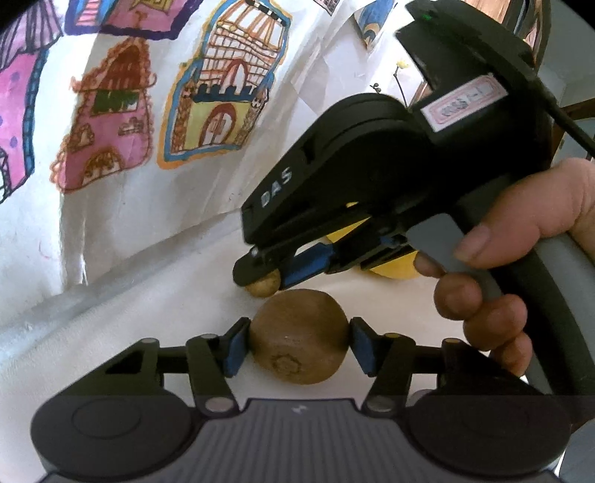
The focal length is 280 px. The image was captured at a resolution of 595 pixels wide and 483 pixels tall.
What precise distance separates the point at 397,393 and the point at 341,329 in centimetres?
6.8

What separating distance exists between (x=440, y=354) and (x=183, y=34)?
16.1 cm

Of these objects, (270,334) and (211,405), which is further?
(270,334)

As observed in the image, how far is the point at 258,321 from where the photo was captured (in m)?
0.132

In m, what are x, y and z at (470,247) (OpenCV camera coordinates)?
(0.053, -0.003, 0.073)

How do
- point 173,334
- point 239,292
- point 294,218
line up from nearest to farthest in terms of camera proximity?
point 294,218 → point 173,334 → point 239,292

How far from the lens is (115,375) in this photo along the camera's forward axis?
0.202 feet

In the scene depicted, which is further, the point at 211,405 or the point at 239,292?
the point at 239,292

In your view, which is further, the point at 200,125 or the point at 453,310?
the point at 200,125

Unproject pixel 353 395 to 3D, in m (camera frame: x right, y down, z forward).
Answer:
(0.035, 0.090, 0.162)

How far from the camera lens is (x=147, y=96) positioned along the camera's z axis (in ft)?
0.275

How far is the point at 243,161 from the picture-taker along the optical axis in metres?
0.188

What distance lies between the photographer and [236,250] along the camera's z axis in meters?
0.229

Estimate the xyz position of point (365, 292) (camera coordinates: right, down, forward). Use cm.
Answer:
(6.7, 3.6, 27.1)

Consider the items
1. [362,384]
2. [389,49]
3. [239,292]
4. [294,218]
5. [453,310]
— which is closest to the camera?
[453,310]

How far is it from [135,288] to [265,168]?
5.77 inches

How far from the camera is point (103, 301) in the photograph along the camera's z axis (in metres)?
0.127

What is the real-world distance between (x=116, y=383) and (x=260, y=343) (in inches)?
2.99

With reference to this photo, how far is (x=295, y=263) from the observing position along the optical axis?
18.3 cm

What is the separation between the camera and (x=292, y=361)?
12.2 cm

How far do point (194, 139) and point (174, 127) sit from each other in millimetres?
18

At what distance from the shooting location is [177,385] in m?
0.117

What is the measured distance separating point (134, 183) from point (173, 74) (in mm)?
52
